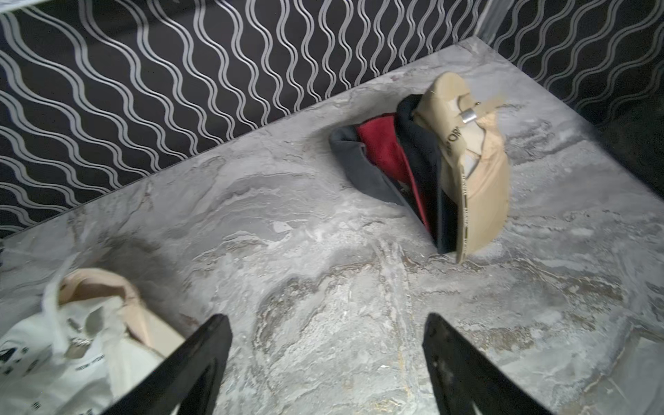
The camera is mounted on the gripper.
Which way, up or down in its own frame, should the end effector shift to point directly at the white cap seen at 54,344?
down

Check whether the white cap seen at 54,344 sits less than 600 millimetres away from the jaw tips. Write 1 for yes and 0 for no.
1

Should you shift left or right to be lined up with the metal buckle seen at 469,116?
right

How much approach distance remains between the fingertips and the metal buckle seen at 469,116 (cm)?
31.8

